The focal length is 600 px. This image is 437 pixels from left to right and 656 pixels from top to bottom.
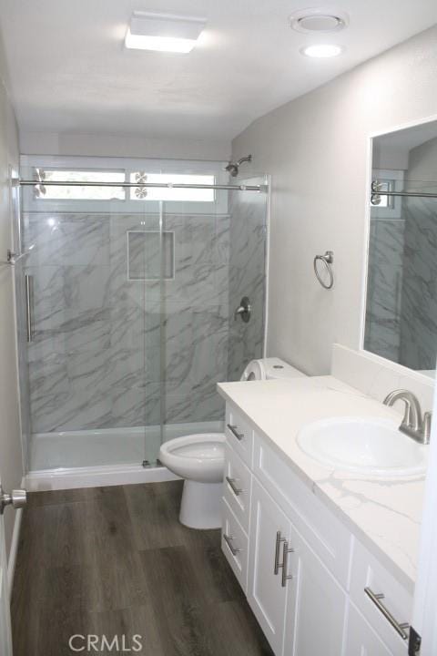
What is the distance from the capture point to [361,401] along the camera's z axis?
7.82ft

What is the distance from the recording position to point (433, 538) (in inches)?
30.0

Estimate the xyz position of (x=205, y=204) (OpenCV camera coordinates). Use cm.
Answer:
(-8, -76, 372)

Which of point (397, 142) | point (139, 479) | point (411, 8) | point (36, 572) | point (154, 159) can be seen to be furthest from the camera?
point (154, 159)

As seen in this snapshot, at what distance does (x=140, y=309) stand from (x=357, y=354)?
1.74 m

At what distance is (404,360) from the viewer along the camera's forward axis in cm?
224

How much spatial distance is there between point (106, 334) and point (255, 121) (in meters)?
1.71

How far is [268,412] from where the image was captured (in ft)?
7.36

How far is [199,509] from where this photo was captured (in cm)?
305

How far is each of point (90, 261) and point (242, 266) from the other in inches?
41.1

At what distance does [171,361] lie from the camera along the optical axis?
12.4 feet

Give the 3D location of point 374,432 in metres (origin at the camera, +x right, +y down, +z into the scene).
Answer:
(0.54, 0.36, 2.09)

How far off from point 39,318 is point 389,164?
8.63ft

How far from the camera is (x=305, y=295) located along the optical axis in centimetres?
308

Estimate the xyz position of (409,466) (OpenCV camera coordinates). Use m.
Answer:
(0.56, 0.40, 1.76)

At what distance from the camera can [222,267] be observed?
3.79m

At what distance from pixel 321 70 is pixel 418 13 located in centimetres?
70

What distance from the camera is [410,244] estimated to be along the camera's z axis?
2.20 meters

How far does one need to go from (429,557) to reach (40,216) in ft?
11.7

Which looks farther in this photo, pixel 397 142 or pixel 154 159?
pixel 154 159

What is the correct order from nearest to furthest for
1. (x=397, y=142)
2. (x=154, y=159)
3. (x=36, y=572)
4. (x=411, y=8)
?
(x=411, y=8) < (x=397, y=142) < (x=36, y=572) < (x=154, y=159)

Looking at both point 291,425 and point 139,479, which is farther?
point 139,479

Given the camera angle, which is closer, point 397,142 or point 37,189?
point 397,142
